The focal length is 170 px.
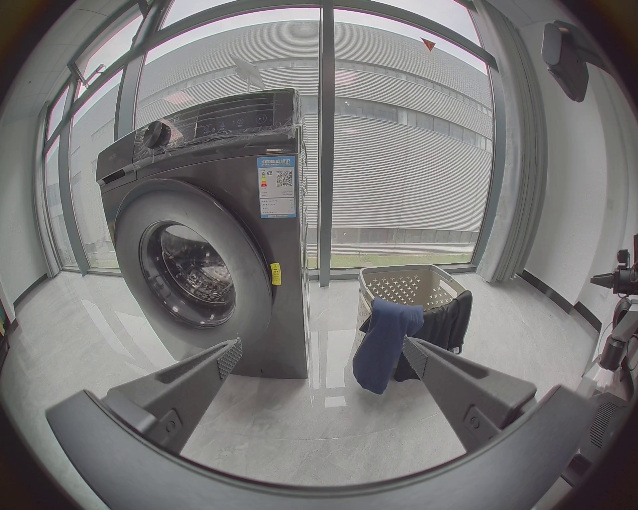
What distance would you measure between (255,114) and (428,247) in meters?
1.446

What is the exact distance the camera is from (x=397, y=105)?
82.4 centimetres

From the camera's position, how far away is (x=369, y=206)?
110.4cm

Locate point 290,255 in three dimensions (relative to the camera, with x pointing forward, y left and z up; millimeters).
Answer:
(345, 56, -2)

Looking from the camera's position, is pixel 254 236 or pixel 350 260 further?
pixel 350 260

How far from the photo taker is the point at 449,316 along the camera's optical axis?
0.447m

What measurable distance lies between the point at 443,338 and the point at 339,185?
3.146ft

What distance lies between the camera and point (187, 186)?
0.803ft

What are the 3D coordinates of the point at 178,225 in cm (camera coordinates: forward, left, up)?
(33.5, 32.9, 6.8)

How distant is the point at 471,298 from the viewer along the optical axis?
0.460m

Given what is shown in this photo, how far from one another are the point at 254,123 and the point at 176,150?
0.164 m

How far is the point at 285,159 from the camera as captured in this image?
269 millimetres

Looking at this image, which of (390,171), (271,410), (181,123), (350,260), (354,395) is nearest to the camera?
(181,123)

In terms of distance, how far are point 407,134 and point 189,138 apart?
1.205 metres

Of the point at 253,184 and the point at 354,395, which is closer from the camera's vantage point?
the point at 253,184

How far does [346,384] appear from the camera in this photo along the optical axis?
0.547m

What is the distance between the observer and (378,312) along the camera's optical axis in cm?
43.3

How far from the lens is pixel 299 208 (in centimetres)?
31.3

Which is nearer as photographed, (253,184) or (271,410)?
(253,184)

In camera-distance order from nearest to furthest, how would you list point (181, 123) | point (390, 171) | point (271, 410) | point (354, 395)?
point (181, 123) < point (271, 410) < point (354, 395) < point (390, 171)

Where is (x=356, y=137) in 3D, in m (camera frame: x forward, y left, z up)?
(0.918, -0.231, 0.715)

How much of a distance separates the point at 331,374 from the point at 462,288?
23.32 inches

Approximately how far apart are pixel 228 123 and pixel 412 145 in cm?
116.5
